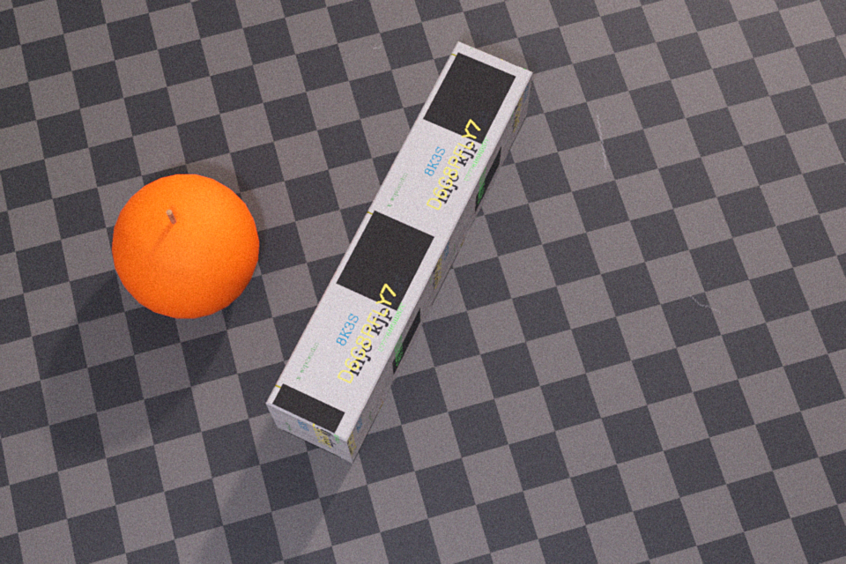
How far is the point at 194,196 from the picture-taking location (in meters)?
0.560

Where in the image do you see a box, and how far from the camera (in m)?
(401, 254), 0.562 m

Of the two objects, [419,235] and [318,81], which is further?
[318,81]

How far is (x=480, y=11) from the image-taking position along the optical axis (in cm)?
65.4

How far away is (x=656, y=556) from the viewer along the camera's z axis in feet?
1.847

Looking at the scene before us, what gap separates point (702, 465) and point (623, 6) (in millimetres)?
234

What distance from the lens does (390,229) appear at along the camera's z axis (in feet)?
1.855

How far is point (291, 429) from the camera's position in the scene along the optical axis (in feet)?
1.870

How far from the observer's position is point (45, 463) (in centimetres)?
57.9

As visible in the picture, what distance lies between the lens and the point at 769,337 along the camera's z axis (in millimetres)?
596

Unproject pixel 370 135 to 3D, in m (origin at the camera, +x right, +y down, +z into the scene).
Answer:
(-0.025, -0.071, 0.631)

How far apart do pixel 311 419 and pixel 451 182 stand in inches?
4.77

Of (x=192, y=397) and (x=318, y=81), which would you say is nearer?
(x=192, y=397)

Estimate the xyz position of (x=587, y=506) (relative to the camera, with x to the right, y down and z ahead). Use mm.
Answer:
(72, 98, 571)

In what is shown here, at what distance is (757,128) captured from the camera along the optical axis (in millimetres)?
631

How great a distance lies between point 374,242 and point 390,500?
11.3 cm

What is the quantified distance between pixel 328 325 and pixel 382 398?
0.049 m

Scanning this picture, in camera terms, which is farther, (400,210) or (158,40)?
(158,40)
